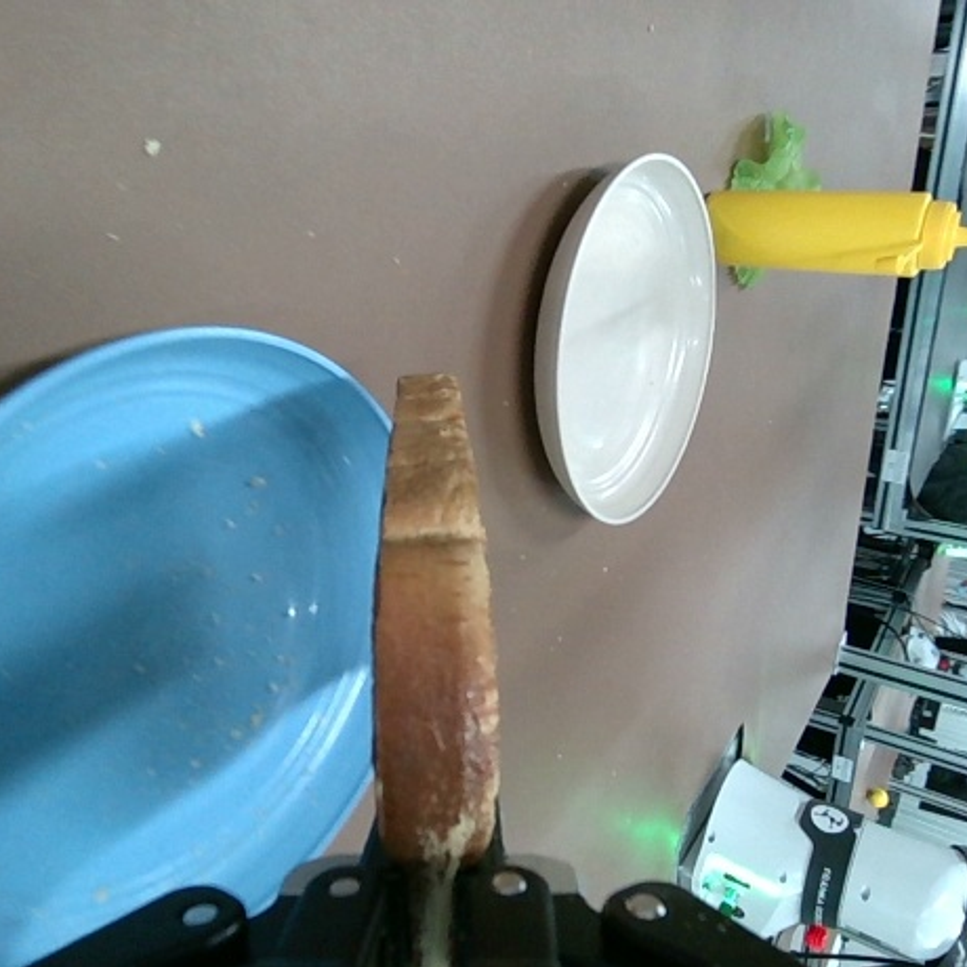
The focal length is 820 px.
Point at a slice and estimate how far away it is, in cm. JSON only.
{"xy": [438, 652], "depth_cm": 10.7}
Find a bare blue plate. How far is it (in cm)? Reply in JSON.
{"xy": [87, 629], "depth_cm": 22.9}
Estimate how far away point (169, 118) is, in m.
0.229
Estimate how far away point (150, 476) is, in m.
0.236
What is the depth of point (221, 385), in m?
0.243
